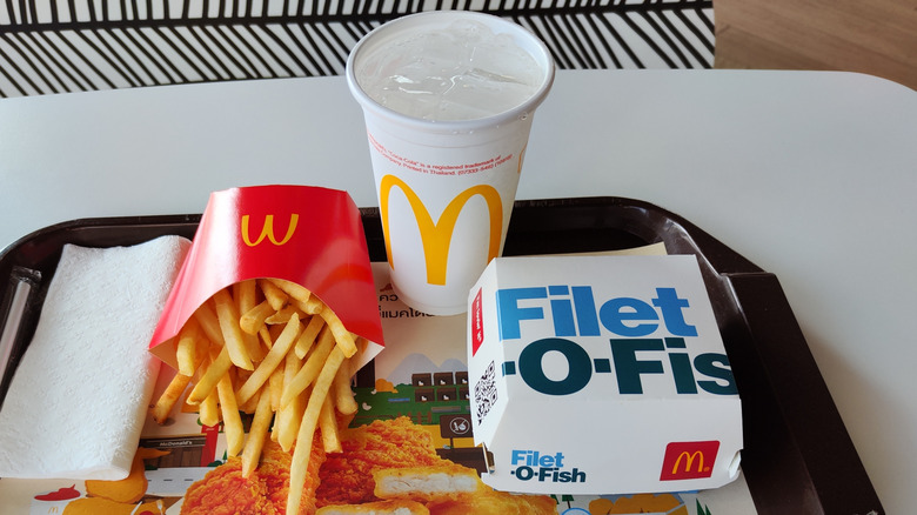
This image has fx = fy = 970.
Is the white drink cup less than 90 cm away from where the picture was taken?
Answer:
yes
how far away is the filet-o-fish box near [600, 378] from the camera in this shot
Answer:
39.3 cm
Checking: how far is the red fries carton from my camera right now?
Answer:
44.0 cm
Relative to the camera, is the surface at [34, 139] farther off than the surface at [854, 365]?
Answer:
yes
